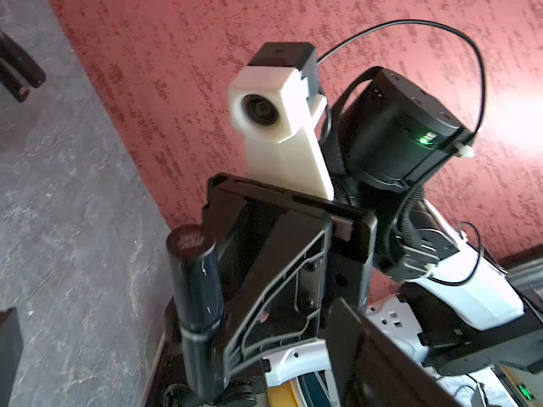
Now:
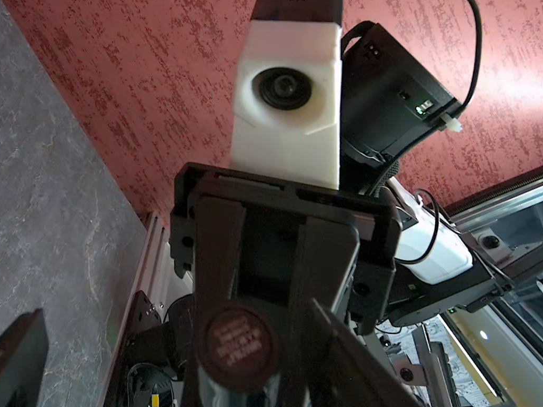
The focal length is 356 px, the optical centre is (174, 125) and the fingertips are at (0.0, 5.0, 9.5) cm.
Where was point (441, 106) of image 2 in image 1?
[447, 136]
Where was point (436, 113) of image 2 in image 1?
[447, 142]
